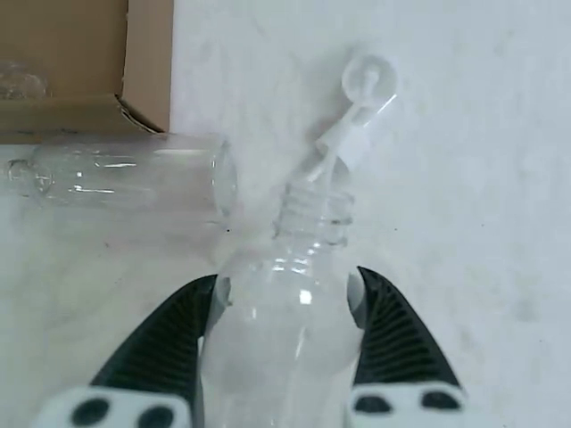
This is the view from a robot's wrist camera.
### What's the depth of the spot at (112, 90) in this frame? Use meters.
0.215 meters.

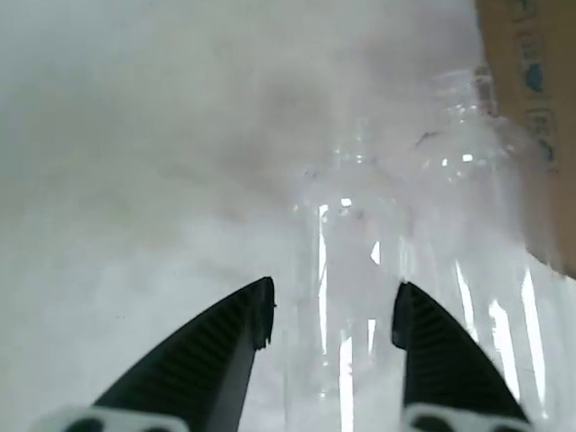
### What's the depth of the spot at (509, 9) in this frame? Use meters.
0.130 meters.

